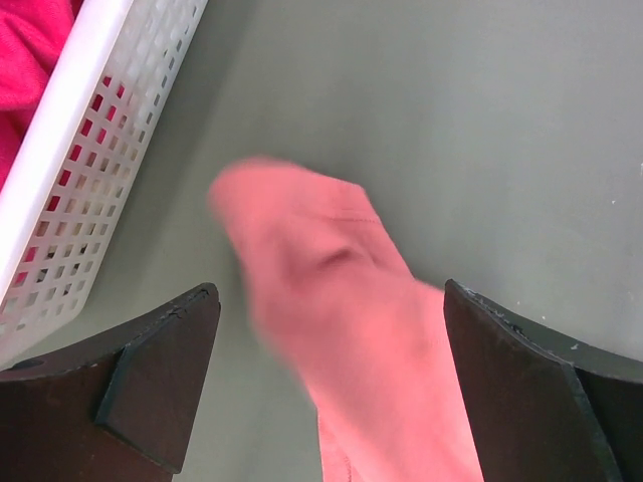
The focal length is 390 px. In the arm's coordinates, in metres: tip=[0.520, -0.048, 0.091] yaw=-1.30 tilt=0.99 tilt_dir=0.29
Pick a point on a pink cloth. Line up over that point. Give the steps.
Pink cloth: at (340, 306)
Where the gripper would land: (334, 291)
Gap right in the picture ≈ 0.003 m
Gap up in the picture ≈ -0.007 m
Picture right, in the arm's axes = (cos(yaw), sin(yaw)) = (cos(-1.30), sin(-1.30)) = (0.267, -0.964)
Picture up, in the arm's axes = (-sin(yaw), cos(yaw)) = (0.964, 0.267)
Move = gap right * picture right + gap up * picture up = 0.003 * (0.267, -0.964) + (-0.007) * (0.964, 0.267) = (-0.006, -0.005) m
Goal = tip + move = (0.520, -0.048) + (-0.006, -0.005) = (0.514, -0.053) m
Length of the move = sqrt((-0.006)^2 + (-0.005)^2) = 0.008 m
Already lined up (within 0.02 m)? 0.008 < 0.02, so yes
